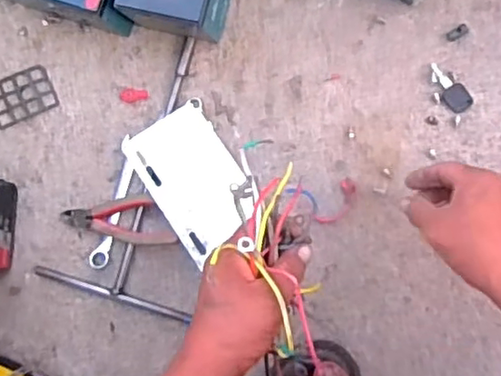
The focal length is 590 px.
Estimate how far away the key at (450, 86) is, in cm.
63.9
